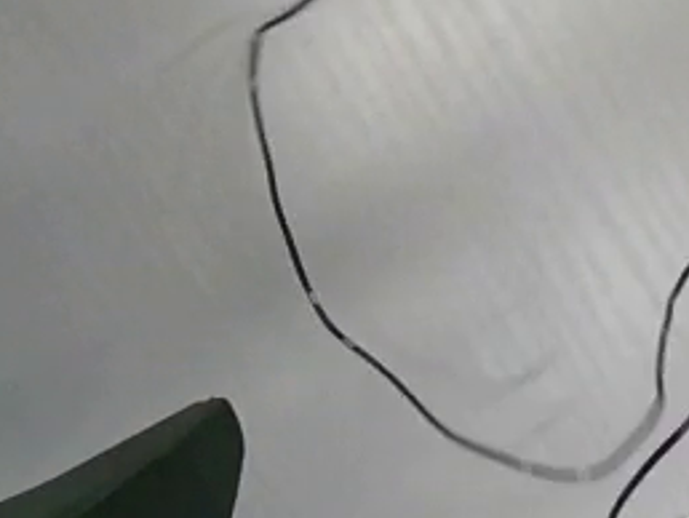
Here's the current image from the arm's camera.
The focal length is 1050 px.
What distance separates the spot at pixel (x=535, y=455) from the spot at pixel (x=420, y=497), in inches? 1.2 inches
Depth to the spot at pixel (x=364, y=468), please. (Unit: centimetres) 25.6 centimetres
